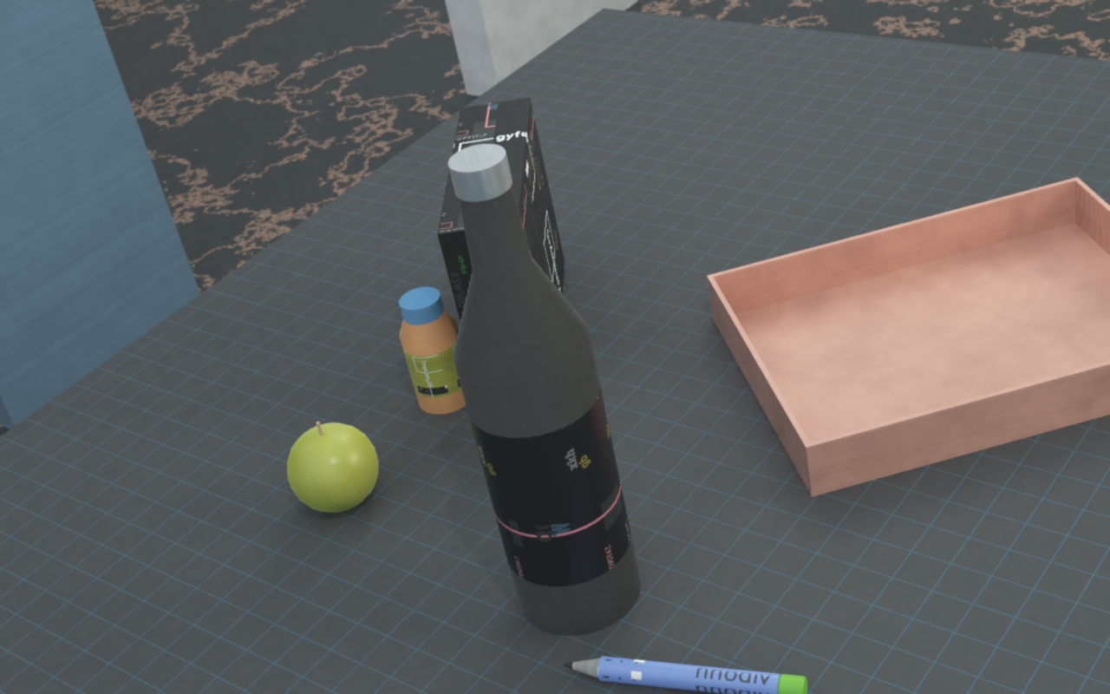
Input: What is the depth value of the tray near 928,334?
[A] 58.9cm [B] 204.2cm [C] 109.7cm [D] 31.6cm
Output: C
Input: What is the depth value of the spot at 689,214?
[A] 195.4cm [B] 292.1cm [C] 87.5cm [D] 130.7cm
Output: D
Input: What is the depth value of the marker near 690,677?
[A] 85.6cm [B] 46.7cm
Output: A
Input: What is the depth value of the bottle near 430,350?
[A] 401.4cm [B] 766.6cm [C] 210.2cm [D] 110.1cm
Output: D
Input: What is the depth value of the spot at 1006,113?
[A] 135.2cm [B] 243.5cm [C] 438.4cm
Output: A
